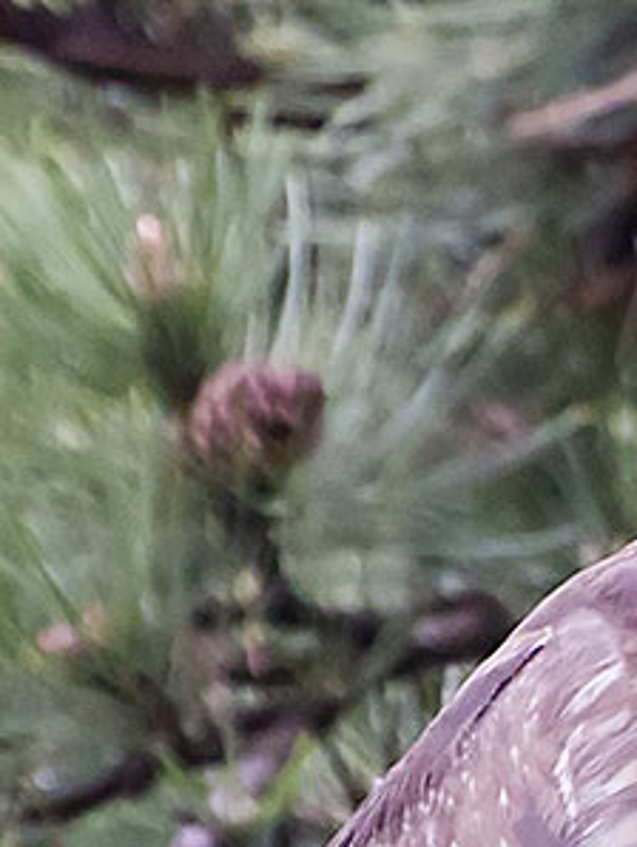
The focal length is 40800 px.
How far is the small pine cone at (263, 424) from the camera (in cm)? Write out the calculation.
Opposite edges: (183, 424), (323, 424)
Actual size: about 3.5 cm
Size in the image = 323 - 183 = 140 px
Distance = focal length * actual size / size in the image = 40800 * 3.5 / 140 = 1020.0 cm
